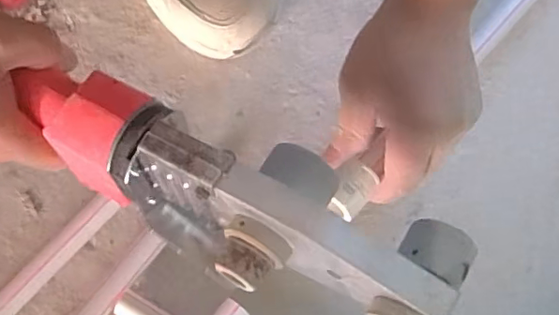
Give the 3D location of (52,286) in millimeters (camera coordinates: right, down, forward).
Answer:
(-180, 102, 405)

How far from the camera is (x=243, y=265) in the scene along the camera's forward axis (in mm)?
259

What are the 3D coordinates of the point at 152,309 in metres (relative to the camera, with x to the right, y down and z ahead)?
(-0.095, 0.113, 0.385)

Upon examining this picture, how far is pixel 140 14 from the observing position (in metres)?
0.49

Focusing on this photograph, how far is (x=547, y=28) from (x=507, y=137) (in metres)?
0.11

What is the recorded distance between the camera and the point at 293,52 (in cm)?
48.5

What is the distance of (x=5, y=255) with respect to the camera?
0.41 m

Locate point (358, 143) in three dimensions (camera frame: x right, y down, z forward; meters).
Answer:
(0.053, -0.008, 0.377)

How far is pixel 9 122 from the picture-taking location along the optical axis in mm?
295

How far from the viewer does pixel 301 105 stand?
1.545ft

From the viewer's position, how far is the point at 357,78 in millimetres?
358

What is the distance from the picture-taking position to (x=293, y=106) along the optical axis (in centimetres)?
47.1

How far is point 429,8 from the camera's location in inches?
13.54
